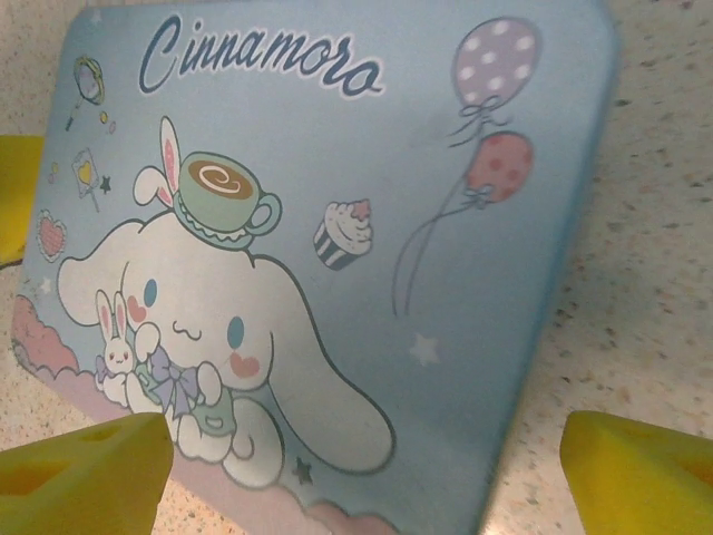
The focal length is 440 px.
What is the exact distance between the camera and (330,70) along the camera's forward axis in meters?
0.097

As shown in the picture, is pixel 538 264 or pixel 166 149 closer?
pixel 538 264

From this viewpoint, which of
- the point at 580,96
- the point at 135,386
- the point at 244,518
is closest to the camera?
the point at 580,96

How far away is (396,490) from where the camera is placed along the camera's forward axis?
8.7 cm

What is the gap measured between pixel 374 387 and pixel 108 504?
5.1 cm

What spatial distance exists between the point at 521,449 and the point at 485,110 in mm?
115

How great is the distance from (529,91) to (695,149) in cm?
8.5

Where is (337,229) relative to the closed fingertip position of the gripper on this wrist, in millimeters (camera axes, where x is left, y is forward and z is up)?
(6, 2, 44)

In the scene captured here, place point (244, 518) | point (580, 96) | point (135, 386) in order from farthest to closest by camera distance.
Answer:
point (135, 386)
point (244, 518)
point (580, 96)

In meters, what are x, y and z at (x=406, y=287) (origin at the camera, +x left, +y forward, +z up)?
(-0.010, 0.088, -0.003)

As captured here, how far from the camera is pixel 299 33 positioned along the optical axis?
101 mm

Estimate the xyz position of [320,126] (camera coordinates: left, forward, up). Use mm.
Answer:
(9, 98, 33)

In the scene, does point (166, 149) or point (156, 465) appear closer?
point (156, 465)

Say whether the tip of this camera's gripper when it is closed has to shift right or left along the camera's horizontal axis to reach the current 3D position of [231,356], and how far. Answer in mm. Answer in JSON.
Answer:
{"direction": "left", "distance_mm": 33}

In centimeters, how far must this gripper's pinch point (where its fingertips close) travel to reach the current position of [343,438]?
0.5

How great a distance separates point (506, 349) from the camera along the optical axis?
78 mm

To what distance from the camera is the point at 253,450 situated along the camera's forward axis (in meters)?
0.105

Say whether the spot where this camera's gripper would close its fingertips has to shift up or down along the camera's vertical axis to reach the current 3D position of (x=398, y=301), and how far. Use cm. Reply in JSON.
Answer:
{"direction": "up", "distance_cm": 2.9}

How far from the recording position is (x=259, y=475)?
0.104m

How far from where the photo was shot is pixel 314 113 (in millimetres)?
99

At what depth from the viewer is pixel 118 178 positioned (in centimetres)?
13.3

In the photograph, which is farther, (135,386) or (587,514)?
(135,386)

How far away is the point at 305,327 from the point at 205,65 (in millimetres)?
76

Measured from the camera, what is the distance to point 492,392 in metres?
0.079

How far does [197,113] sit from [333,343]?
0.073 metres

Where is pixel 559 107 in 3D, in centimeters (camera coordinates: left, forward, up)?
(-3.5, 7.5, 2.8)

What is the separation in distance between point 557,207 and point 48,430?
0.331 meters
